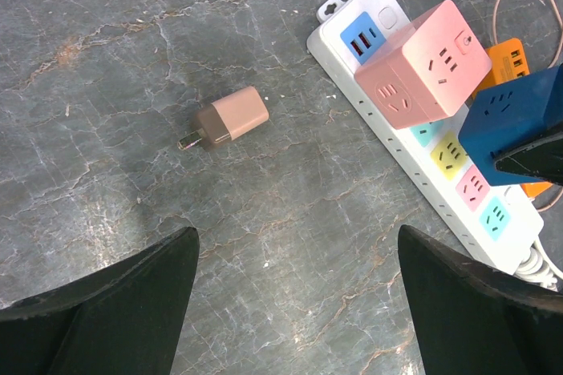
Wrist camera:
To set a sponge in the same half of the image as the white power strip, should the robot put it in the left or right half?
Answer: right
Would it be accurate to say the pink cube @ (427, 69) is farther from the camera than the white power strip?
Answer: no
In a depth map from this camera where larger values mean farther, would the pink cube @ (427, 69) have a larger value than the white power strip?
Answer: no
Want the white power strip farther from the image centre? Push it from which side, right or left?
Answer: left
